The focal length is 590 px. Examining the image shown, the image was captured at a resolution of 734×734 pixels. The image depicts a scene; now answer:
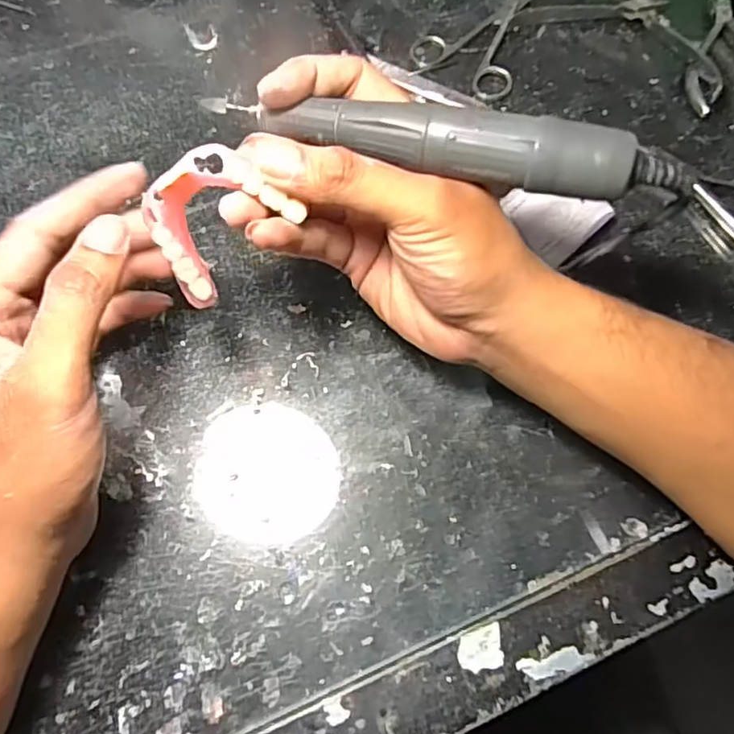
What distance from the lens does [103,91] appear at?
36.2cm

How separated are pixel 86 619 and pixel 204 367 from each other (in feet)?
0.395

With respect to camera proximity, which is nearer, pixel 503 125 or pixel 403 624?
pixel 503 125

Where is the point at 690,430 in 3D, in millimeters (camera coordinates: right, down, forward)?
(126, 24, 240)

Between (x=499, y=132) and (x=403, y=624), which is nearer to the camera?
(x=499, y=132)

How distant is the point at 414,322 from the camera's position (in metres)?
0.260

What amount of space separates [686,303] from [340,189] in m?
0.229

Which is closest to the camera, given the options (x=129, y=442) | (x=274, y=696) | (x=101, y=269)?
(x=101, y=269)

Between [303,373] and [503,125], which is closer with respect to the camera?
[503,125]

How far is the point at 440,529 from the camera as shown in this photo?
28.3 cm

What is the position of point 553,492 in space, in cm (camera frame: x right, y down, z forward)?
(8.8, 5.8, 29.1)

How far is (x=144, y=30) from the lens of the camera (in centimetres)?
38.4

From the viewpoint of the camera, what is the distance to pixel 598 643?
272 mm

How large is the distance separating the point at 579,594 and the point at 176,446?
19.7cm

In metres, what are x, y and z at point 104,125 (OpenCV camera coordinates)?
(-0.167, -0.153, 0.353)

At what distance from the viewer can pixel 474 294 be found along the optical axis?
227mm

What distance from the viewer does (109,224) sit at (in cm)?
21.2

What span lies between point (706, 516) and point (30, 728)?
28.9 centimetres

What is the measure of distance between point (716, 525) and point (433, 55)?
32.2 centimetres

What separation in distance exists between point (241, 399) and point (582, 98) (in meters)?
0.296

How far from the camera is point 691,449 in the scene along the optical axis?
0.244 m

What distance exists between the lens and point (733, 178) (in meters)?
0.365

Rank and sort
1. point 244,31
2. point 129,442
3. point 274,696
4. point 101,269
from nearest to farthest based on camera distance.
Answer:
point 101,269 < point 274,696 < point 129,442 < point 244,31
